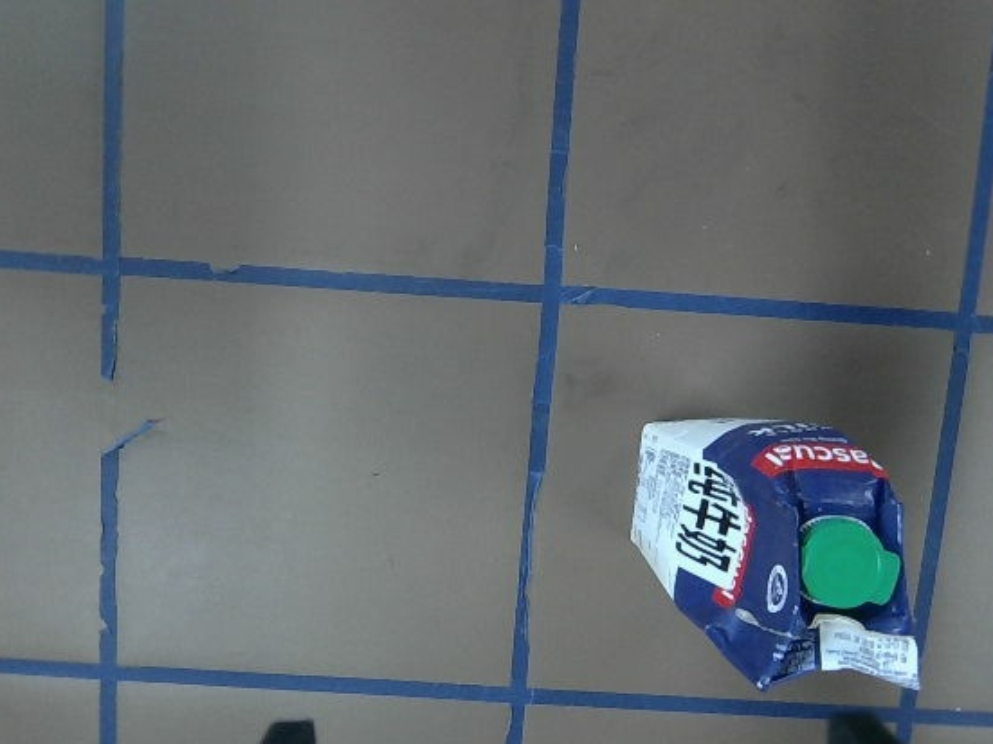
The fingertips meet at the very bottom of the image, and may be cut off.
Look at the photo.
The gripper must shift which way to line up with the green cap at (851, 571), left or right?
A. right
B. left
A. right
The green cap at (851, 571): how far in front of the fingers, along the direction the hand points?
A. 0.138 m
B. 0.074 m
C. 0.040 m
A. 0.138 m
